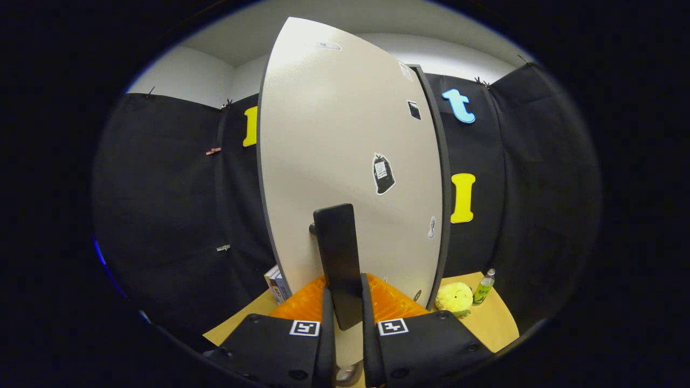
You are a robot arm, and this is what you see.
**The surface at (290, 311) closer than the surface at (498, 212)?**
yep

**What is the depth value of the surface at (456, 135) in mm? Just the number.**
778

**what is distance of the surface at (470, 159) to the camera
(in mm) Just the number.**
786

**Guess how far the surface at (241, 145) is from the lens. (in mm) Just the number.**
875

